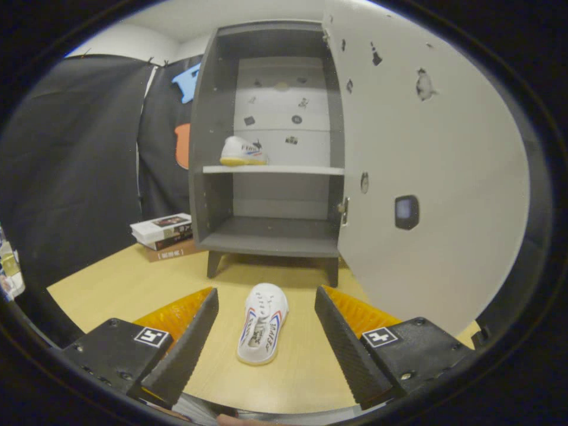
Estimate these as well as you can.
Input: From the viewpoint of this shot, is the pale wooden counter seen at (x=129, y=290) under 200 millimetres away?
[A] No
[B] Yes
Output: [A]
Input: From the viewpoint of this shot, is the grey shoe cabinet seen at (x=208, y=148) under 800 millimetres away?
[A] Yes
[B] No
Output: [A]
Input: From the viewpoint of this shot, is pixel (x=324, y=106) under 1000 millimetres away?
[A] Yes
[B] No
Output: [A]
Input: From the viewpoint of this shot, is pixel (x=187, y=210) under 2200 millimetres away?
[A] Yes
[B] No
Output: [A]
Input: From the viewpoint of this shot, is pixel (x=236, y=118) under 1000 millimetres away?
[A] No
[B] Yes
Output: [B]
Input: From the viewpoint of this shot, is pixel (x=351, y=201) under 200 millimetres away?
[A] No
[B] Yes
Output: [A]
